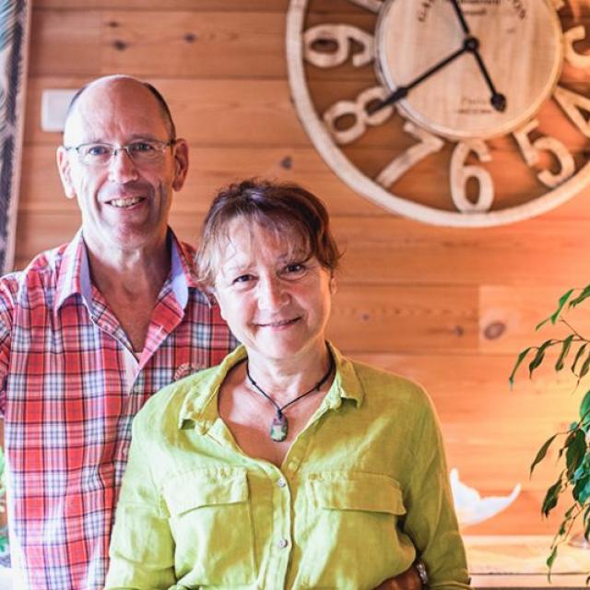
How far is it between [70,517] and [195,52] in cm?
118

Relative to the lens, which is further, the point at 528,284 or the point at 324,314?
the point at 528,284

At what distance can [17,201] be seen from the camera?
7.19ft

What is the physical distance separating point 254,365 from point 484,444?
3.51ft

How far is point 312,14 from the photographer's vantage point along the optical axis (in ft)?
7.13

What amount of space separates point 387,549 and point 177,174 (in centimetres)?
76

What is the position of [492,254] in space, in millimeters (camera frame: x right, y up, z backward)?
(476, 96, -2211)

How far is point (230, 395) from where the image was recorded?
1.34m

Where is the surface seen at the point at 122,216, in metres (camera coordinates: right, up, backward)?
(-0.29, 0.13, -1.52)

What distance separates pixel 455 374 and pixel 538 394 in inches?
8.1

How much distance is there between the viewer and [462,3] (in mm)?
2152

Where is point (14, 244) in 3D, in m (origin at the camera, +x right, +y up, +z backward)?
(-0.67, 0.12, -2.18)

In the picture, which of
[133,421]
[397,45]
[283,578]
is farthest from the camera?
[397,45]

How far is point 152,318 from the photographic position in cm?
157

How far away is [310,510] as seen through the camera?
1.21 m

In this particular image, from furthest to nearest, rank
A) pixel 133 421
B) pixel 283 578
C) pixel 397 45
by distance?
1. pixel 397 45
2. pixel 133 421
3. pixel 283 578

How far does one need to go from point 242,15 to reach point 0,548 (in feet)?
4.34

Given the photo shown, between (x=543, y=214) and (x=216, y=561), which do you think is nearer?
(x=216, y=561)

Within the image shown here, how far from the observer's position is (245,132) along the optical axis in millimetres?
2195

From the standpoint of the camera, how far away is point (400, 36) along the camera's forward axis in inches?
84.7

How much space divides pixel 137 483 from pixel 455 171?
1199 mm

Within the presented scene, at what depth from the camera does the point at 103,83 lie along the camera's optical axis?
1.56 metres

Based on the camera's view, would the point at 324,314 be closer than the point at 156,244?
Yes
